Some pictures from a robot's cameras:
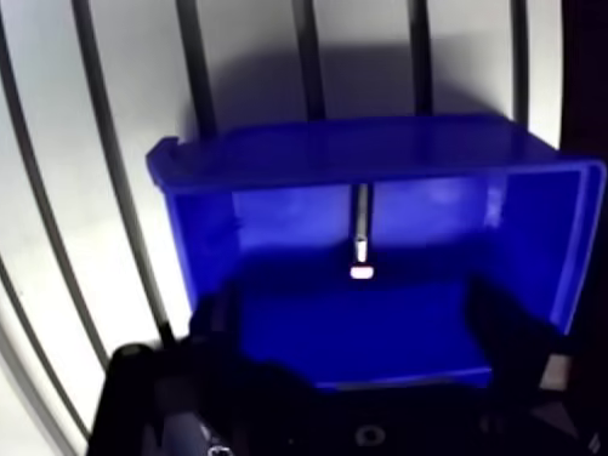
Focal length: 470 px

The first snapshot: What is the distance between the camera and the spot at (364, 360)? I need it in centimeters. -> Close to 19.9 cm.
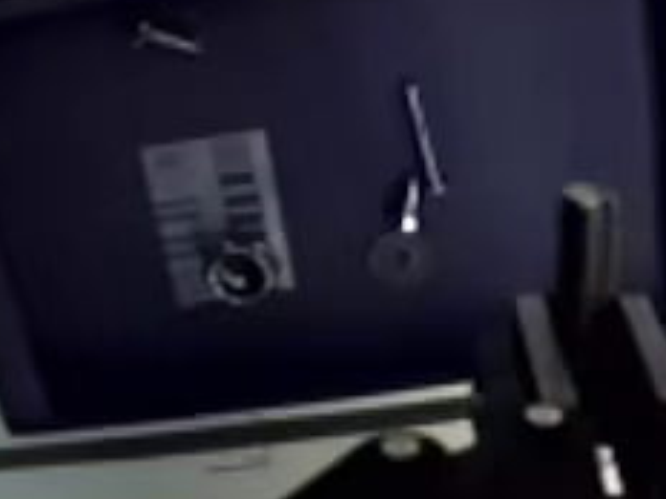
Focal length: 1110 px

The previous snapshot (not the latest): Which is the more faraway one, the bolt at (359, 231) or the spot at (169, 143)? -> Farther: the bolt at (359, 231)
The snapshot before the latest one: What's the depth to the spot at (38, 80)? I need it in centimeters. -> It's roughly 19.2 cm from the lens.
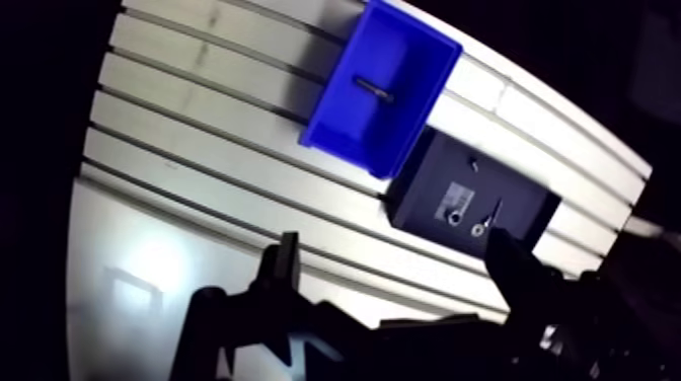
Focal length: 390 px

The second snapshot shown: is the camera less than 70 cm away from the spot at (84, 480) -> yes
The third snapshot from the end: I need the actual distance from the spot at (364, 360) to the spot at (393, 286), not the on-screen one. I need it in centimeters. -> roughly 5.2 cm
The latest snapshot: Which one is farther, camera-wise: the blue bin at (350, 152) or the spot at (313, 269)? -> Looks like the spot at (313, 269).
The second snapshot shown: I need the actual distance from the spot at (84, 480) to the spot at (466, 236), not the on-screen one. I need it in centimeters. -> approx 15.7 cm
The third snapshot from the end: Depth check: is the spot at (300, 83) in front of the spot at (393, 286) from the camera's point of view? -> yes
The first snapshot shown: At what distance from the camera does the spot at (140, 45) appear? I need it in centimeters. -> 18.9 cm, roughly.
